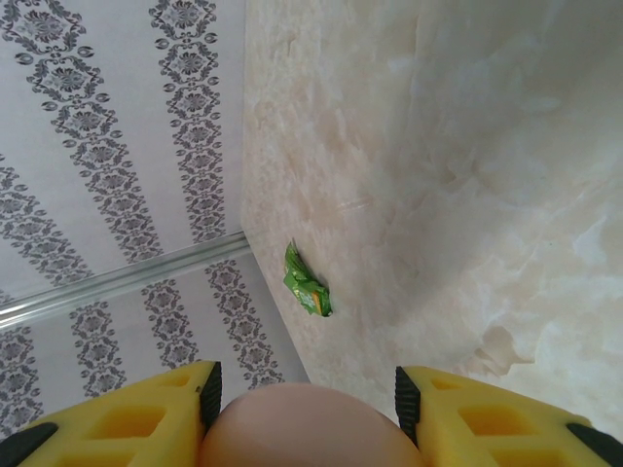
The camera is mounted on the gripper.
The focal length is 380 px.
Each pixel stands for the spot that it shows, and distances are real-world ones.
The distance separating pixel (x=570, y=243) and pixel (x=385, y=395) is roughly 29.0 cm.
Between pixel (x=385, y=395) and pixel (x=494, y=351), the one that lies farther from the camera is pixel (x=385, y=395).
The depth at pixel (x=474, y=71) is 18.6 cm.
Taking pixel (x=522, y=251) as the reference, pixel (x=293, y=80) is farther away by 18.2 cm.
